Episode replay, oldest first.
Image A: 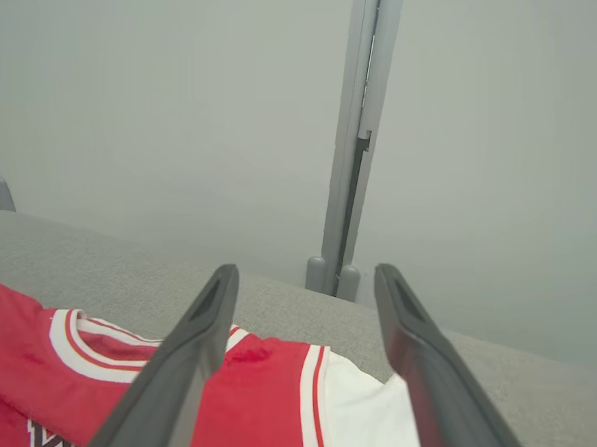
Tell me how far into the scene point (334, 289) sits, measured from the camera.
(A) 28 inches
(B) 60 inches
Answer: A
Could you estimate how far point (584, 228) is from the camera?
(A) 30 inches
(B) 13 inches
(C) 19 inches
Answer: C
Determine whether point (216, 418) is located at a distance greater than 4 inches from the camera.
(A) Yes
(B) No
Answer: A
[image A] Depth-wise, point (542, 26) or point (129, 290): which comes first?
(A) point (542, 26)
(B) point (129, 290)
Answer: B
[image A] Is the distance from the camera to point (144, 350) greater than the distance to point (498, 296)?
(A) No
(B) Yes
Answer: A
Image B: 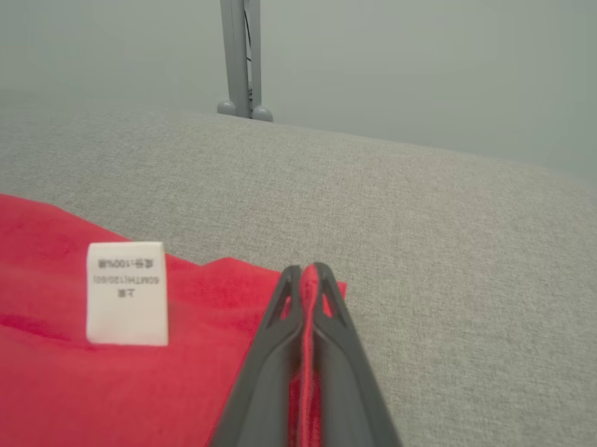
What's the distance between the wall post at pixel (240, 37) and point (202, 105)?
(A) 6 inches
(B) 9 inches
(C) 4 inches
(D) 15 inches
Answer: A
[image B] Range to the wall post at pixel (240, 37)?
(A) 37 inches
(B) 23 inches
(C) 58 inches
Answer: B
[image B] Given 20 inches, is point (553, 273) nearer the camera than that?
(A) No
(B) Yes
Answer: B
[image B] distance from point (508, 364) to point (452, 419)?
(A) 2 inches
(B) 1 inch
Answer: A
